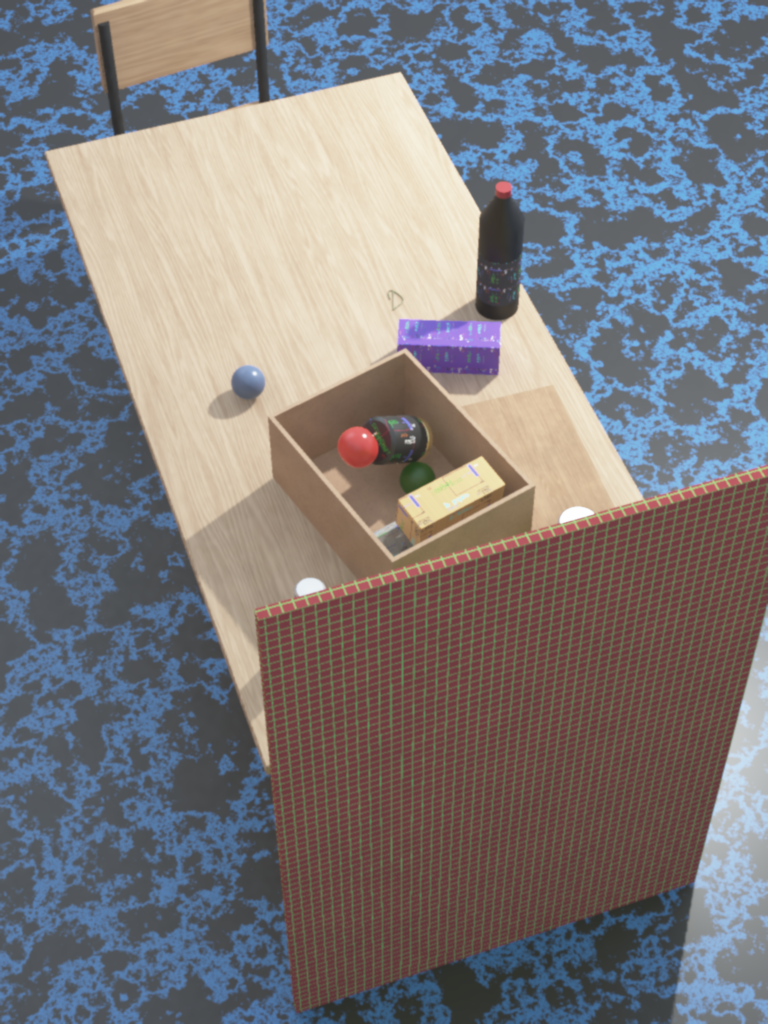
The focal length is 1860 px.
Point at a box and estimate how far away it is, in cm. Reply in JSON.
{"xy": [452, 345], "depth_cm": 357.2}
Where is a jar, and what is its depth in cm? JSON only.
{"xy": [400, 438], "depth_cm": 332.9}
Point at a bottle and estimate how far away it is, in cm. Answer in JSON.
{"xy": [499, 256], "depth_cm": 358.8}
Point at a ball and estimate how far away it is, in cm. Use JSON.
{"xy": [416, 476], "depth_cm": 337.6}
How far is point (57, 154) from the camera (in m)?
4.052
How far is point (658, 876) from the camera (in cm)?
368.2
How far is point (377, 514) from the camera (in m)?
3.401
